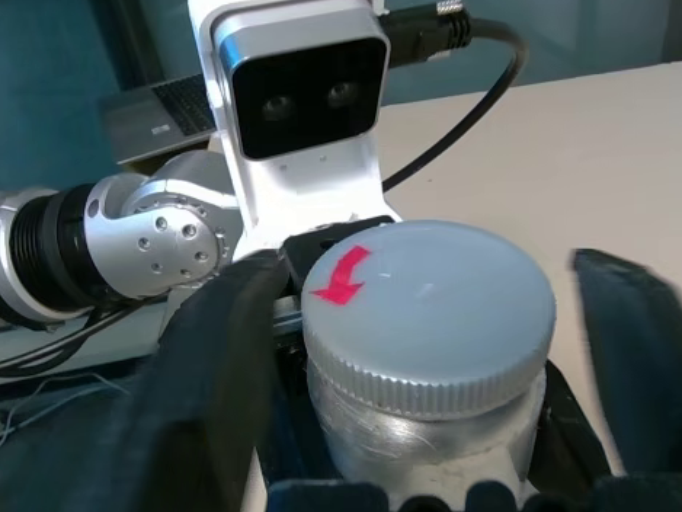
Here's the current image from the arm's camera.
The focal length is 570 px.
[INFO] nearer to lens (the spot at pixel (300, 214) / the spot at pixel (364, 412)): the spot at pixel (364, 412)
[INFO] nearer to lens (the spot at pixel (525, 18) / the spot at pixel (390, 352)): the spot at pixel (390, 352)
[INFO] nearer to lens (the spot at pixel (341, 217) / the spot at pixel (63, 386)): the spot at pixel (341, 217)
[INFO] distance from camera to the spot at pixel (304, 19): 157mm
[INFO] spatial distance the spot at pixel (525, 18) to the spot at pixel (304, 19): 1364mm
